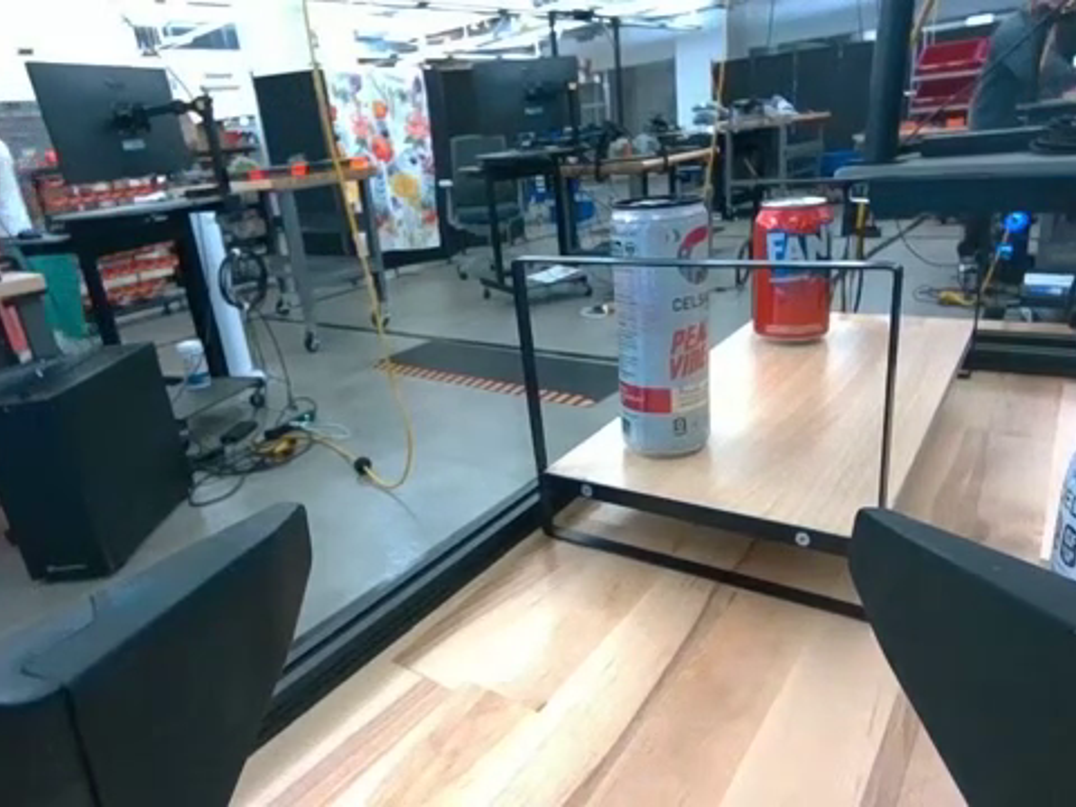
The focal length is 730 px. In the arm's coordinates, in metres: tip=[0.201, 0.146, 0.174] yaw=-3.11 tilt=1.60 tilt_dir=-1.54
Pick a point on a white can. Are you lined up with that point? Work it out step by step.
White can: pixel (657, 225)
Spot straight below the gripper: below the image
Gap right in the image ≈ 0.070 m
Gap up in the image ≈ 0.323 m
Image right, in the arm's axes = (cos(yaw), sin(yaw)) = (cos(-3.11), sin(-3.11)) = (-1.000, -0.032)
Image up, in the arm's axes = (-sin(yaw), cos(yaw)) = (0.032, -1.000)
Move = gap right * image right + gap up * image up = 0.070 * (-1.000, -0.032) + 0.323 * (0.032, -1.000) = (-0.060, -0.325) m
Target = tip + move = (0.201, 0.146) + (-0.060, -0.325) = (0.141, -0.179) m
Distance to move = sqrt((-0.060)^2 + (-0.325)^2) = 0.330 m
Lined up (within 0.02 m)? 0.330 >= 0.02, so no
